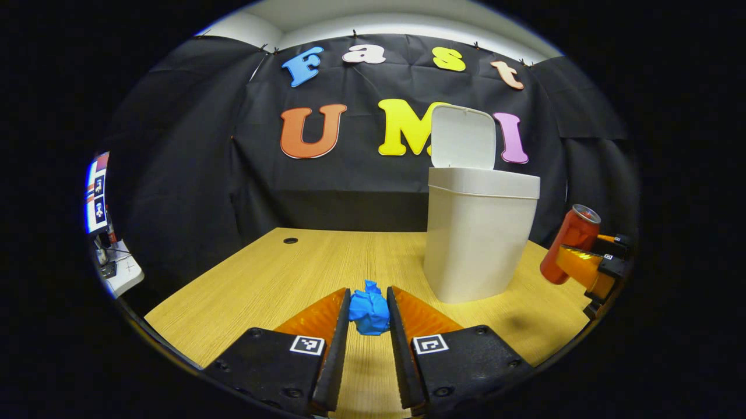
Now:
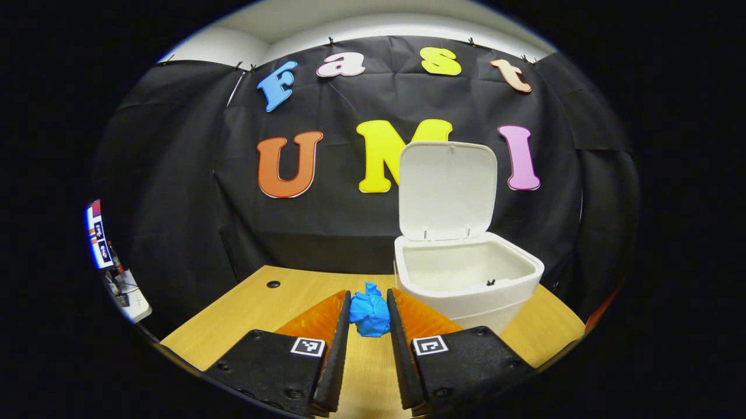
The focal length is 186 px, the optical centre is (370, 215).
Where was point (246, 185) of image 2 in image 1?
[267, 147]
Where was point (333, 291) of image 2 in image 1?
[355, 241]
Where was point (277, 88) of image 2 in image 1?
[303, 68]
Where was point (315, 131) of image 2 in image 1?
[340, 104]
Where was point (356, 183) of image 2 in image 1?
[376, 146]
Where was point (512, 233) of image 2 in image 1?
hidden
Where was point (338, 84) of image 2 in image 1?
[362, 69]
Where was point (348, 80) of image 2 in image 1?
[370, 66]
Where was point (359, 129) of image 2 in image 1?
[380, 104]
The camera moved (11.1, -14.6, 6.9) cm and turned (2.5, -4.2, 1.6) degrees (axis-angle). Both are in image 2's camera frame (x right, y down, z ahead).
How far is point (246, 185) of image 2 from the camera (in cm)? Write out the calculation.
Match in image 1: (267, 147)
Lens distortion: too large to triangulate
Depth by eye ≈ 63.5 cm
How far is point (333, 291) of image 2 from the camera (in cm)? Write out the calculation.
Match in image 1: (355, 241)
Lens distortion: too large to triangulate
Depth by eye ≈ 52.6 cm
